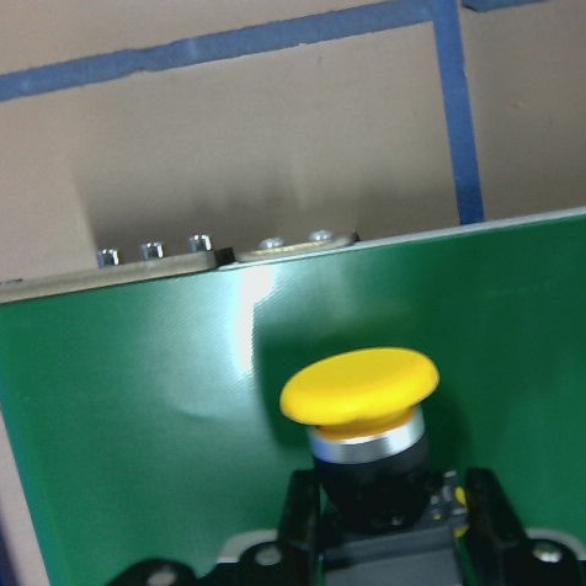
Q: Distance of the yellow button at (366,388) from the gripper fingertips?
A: around 4.4 centimeters
